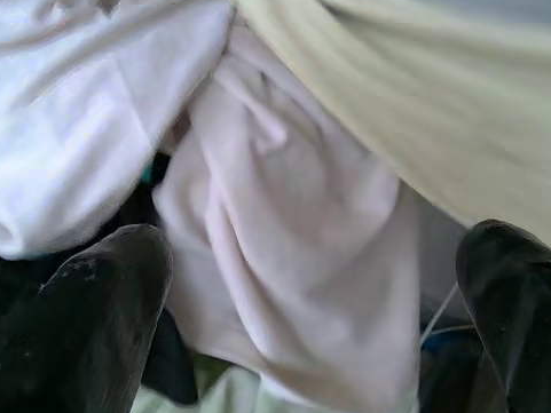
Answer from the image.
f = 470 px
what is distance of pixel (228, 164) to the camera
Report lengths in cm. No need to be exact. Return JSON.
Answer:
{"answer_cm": 20}
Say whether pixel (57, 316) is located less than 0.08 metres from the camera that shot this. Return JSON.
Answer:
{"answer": true}
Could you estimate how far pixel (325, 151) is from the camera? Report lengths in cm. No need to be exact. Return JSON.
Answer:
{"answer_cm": 22}
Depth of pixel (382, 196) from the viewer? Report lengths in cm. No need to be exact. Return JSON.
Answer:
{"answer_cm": 23}
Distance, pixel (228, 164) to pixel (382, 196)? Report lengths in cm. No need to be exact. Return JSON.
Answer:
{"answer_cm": 8}
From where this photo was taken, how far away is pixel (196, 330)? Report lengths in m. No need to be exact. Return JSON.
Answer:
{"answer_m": 0.21}
